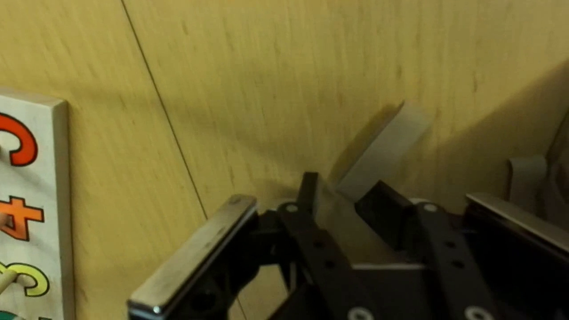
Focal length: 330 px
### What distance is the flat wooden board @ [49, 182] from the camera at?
15.7 cm

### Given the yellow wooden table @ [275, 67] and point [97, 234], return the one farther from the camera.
Point [97, 234]

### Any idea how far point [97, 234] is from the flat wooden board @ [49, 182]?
4.3 cm

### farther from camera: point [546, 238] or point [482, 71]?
Point [482, 71]

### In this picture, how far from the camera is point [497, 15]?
13.1 cm

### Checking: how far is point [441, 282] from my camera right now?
7.9 cm

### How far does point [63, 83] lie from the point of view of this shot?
14.6 cm

